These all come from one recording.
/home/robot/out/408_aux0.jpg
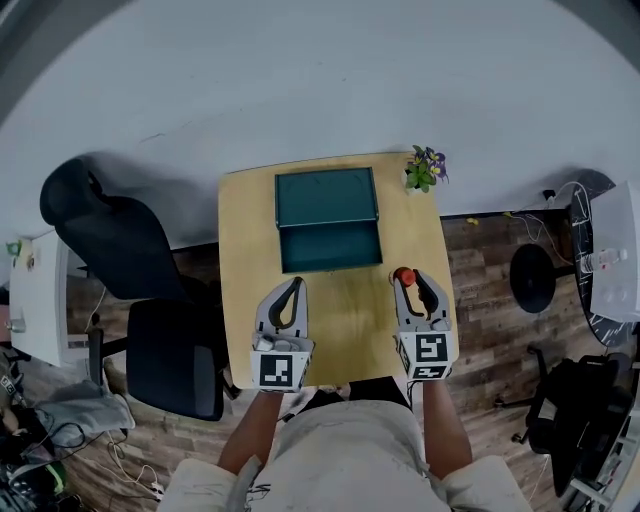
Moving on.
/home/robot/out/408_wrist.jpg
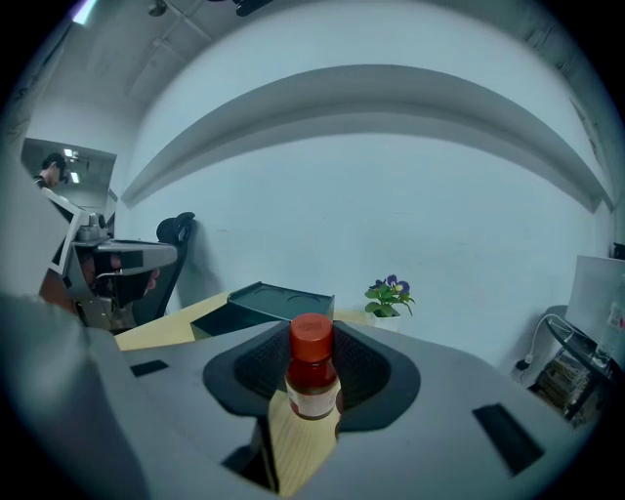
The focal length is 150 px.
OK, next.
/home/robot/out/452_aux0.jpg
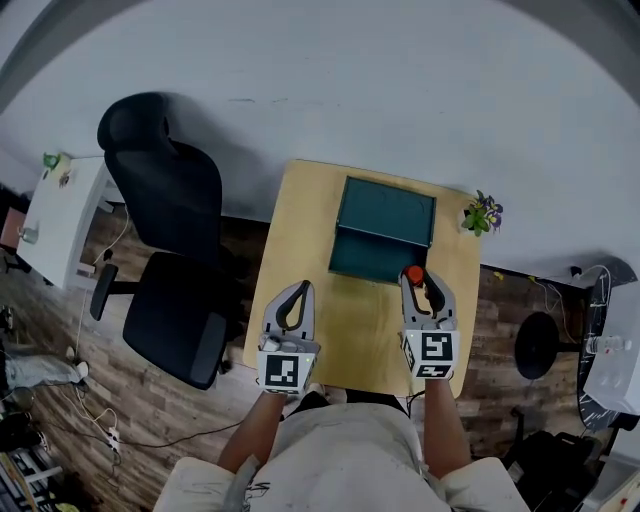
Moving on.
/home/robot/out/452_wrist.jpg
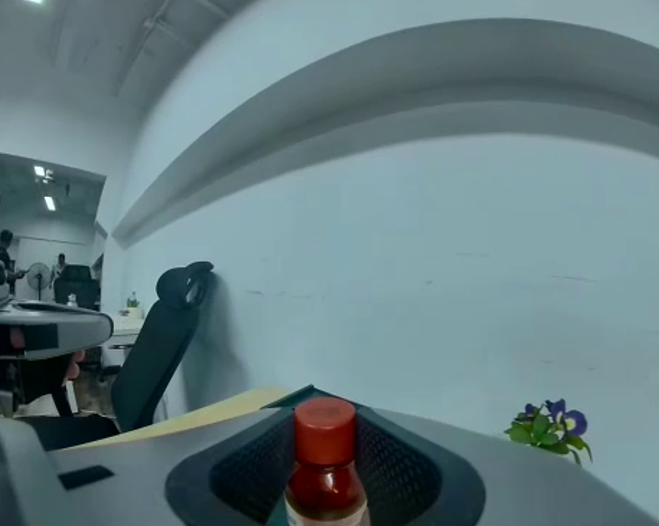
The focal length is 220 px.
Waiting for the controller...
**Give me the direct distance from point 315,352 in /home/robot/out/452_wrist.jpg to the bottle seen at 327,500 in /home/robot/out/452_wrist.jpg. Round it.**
40 centimetres.

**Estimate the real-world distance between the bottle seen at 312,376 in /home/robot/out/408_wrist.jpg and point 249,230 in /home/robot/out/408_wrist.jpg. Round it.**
55 centimetres.

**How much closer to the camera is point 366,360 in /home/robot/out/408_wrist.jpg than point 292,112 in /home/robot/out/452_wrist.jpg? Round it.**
50 centimetres.

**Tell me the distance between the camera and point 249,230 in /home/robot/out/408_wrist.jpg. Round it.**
56 centimetres.

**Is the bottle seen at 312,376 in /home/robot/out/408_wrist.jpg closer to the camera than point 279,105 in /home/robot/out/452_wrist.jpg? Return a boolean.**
True

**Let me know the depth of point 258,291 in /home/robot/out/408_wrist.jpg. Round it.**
40 centimetres.

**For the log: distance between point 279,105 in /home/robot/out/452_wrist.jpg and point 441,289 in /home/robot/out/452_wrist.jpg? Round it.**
60 centimetres.

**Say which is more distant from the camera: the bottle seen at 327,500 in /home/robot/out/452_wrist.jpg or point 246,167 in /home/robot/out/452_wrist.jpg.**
Point 246,167 in /home/robot/out/452_wrist.jpg.

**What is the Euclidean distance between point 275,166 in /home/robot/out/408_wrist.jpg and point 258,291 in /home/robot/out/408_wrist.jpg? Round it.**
45 centimetres.

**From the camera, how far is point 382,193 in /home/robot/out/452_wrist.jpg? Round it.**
45 centimetres.

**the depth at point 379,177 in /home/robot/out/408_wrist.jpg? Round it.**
41 centimetres.

